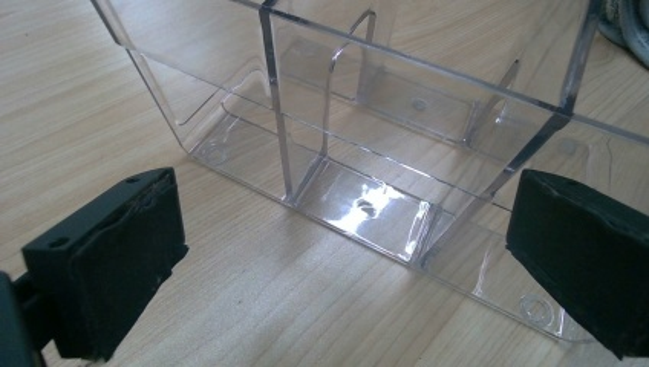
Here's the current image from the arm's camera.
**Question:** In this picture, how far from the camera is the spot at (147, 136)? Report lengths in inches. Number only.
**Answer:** 8.7

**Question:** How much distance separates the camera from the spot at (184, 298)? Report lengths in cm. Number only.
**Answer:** 16.7

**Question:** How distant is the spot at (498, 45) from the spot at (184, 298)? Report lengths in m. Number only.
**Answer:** 0.312

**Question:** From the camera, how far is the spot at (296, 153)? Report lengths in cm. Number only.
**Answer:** 21.8

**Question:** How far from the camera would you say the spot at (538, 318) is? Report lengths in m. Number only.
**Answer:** 0.169

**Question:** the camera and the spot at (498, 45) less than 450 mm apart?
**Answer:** yes

